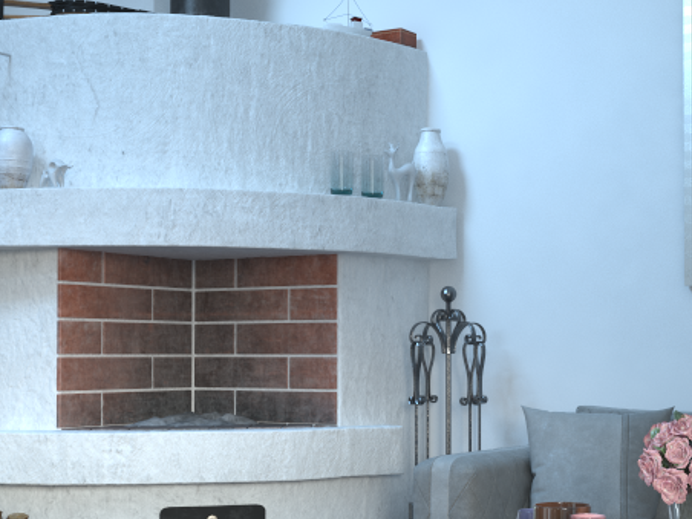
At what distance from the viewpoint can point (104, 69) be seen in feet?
18.2

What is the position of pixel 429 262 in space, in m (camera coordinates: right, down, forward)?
(0.37, 0.01, 6.05)

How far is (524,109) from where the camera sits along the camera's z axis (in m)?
5.82

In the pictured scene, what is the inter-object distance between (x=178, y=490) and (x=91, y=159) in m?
1.35

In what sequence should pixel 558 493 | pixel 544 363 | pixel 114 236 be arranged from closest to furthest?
pixel 558 493 → pixel 114 236 → pixel 544 363

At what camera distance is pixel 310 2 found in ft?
21.4

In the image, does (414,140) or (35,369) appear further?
(414,140)

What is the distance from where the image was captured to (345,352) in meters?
5.65

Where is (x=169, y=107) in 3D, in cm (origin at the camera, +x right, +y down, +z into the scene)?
(-69, -60, 551)

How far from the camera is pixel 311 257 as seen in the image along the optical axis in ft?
18.8

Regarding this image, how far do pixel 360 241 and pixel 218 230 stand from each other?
595 millimetres

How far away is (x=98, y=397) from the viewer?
5.59 meters

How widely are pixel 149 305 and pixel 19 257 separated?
0.59 meters

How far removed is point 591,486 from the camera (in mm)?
4464

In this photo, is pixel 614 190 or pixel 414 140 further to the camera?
pixel 414 140

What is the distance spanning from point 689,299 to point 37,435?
2.60 meters

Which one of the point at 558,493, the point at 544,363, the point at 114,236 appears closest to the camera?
the point at 558,493

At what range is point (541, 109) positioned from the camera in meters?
5.77

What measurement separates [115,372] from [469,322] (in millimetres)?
1467

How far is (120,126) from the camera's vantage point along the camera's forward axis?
5514 millimetres

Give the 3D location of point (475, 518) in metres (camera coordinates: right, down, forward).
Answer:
(0.42, 0.85, 4.40)

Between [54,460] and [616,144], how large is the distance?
2.56 meters
